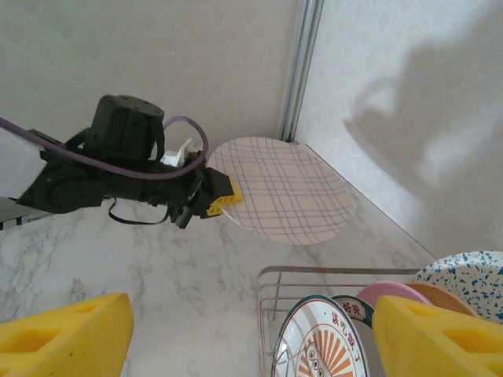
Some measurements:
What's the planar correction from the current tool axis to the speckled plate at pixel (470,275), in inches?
10.2 in right; 6.8 in down
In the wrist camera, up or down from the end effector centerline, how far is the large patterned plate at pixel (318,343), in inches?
9.2 in down
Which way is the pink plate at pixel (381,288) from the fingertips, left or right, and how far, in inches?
5.9 in right
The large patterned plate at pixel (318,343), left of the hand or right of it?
right
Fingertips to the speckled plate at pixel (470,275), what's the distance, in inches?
15.2 in
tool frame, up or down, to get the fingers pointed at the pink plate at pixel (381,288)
down
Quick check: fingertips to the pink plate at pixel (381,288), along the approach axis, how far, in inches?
8.3 in
